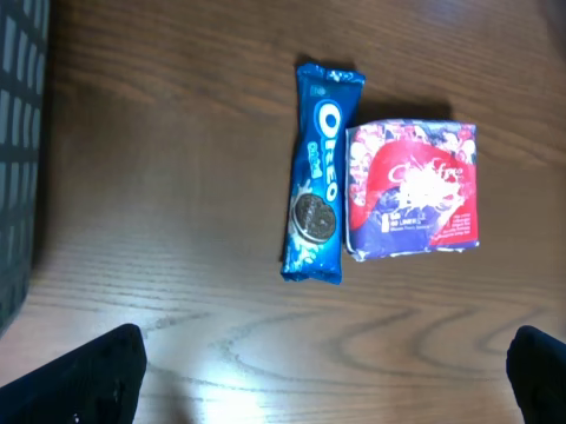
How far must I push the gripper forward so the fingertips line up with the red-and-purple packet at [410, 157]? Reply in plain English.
Along the tool axis, the red-and-purple packet at [410, 157] sits beyond the tool tip by 25 cm.
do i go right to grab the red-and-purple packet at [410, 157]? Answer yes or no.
yes
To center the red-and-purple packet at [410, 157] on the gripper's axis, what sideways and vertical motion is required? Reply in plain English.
To line the gripper up with the red-and-purple packet at [410, 157] in its own frame, it should move 8 cm right and 3 cm down.
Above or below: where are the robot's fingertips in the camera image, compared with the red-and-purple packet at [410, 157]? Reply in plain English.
In the camera image, the robot's fingertips are below the red-and-purple packet at [410, 157].
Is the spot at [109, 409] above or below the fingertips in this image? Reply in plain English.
In the image, the spot at [109, 409] is below the fingertips.
